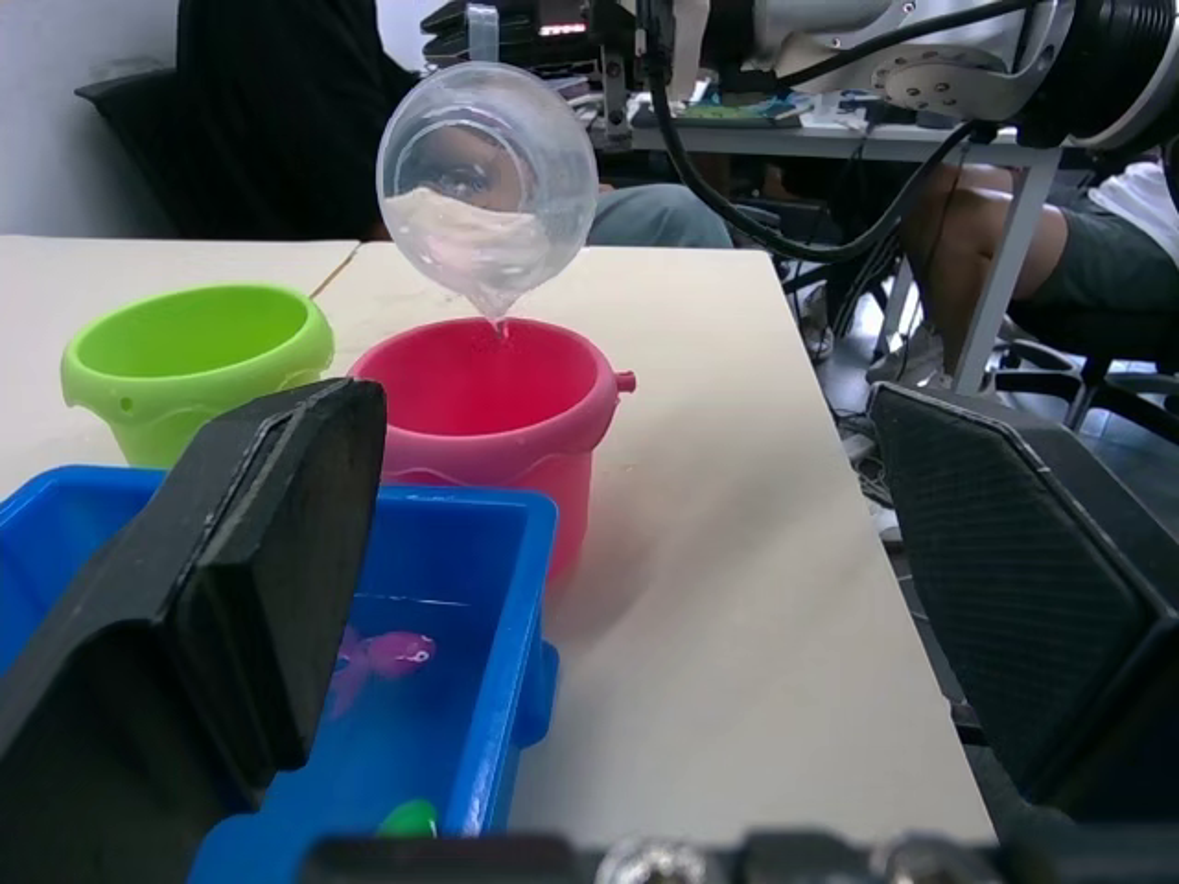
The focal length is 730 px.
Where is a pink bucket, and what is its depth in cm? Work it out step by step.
Location: (513, 409)
Edge pixels: (374, 347), (591, 470)
Span in the image = √((591 − 374)² + (470 − 347)²) = 249 px
Actual span ≈ 10.9 cm
Depth = focal length × actual span / span in the image = 730 × 10.9 / 249 = 32.0 cm
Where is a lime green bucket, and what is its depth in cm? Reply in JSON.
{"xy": [166, 363], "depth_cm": 36.9}
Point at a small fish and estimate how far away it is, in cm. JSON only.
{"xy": [391, 654], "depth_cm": 27.3}
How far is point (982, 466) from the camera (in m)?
0.075
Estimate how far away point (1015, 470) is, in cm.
7.0
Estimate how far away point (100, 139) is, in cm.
90.8
